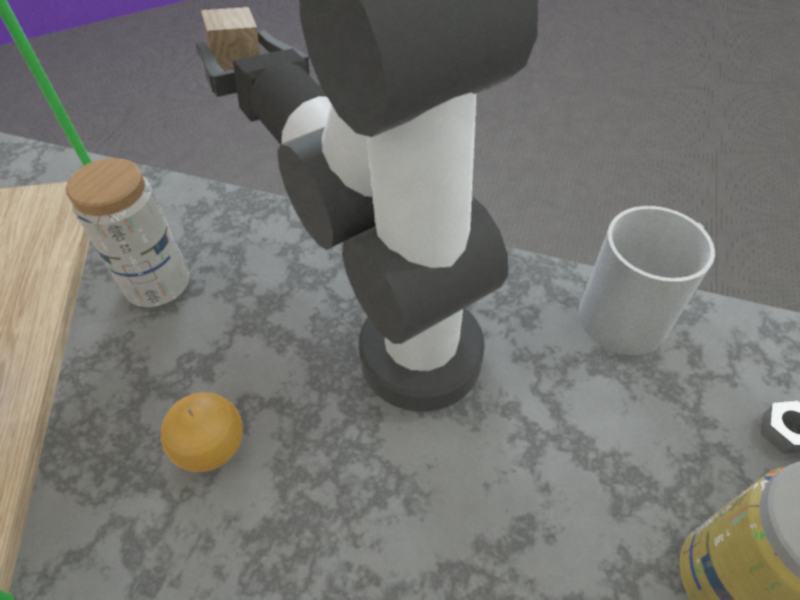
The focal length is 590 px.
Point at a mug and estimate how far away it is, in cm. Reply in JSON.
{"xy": [635, 296], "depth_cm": 51.6}
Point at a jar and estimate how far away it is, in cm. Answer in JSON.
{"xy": [128, 230], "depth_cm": 53.3}
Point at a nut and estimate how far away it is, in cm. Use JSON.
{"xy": [777, 428], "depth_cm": 50.9}
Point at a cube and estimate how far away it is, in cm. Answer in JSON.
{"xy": [230, 35], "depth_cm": 60.3}
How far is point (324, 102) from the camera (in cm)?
49.5
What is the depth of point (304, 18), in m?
0.33
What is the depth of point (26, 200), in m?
0.70
